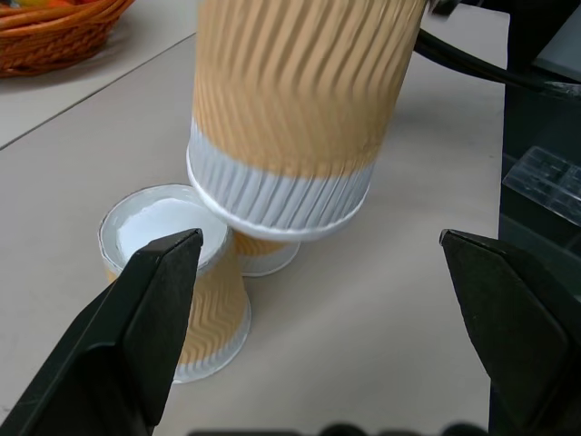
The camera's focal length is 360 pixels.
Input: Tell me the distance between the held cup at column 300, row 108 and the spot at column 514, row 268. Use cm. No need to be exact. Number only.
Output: 7
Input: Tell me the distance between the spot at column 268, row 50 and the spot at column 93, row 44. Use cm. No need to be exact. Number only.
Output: 38
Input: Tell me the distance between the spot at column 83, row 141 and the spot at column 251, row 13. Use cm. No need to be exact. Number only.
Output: 26
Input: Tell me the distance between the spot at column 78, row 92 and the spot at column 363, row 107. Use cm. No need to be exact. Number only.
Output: 34
